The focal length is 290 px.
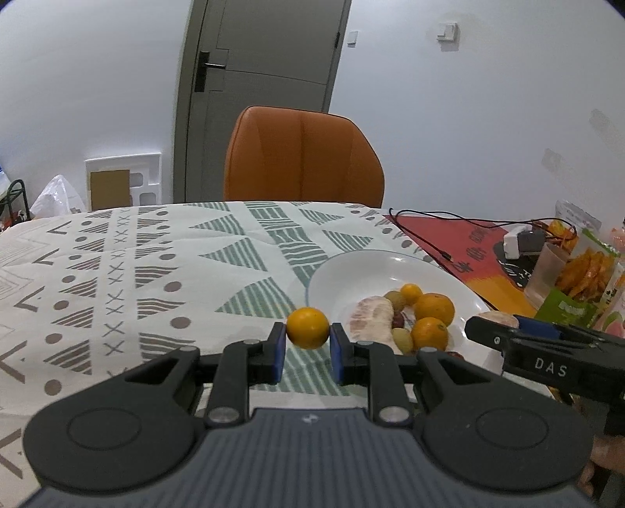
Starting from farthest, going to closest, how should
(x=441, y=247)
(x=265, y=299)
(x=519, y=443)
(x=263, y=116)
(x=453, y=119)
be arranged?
1. (x=453, y=119)
2. (x=263, y=116)
3. (x=441, y=247)
4. (x=265, y=299)
5. (x=519, y=443)

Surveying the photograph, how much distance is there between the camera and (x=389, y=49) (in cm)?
105.4

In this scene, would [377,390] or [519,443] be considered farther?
[377,390]

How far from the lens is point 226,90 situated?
1.325 metres

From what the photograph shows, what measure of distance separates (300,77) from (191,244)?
59.59 inches

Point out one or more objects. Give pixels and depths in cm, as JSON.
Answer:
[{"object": "white plate", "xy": [352, 270], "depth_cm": 31.1}, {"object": "small orange", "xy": [308, 327], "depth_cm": 14.3}]

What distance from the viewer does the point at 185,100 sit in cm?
126.5

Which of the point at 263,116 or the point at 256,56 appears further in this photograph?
the point at 256,56

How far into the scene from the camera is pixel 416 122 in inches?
40.00

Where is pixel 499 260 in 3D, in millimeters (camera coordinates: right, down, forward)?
(393, -2, 509)

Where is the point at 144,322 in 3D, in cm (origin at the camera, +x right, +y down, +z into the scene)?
(-14.4, 5.4, 22.1)

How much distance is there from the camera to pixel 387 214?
57.8 centimetres

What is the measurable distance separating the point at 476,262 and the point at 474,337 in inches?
13.86

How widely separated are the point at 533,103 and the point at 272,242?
0.835 m

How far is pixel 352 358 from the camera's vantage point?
4.04 inches

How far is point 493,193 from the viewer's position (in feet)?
2.490

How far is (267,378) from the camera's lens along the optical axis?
0.095 m

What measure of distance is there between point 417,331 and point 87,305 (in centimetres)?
31.1
